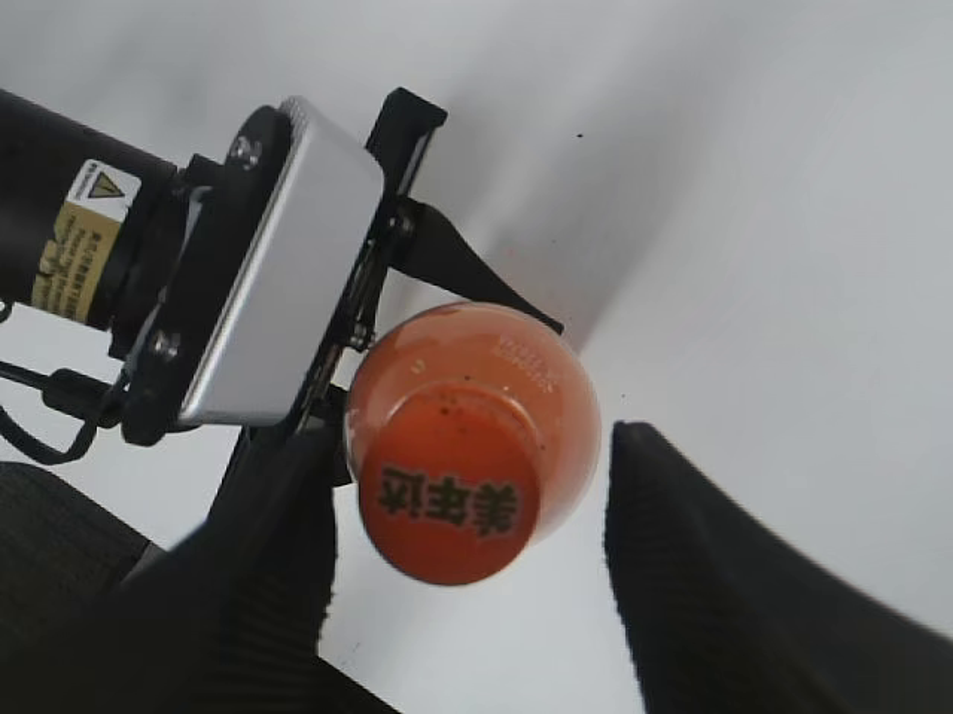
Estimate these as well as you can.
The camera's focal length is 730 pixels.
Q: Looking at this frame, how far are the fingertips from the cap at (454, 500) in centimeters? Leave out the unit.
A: 0.7
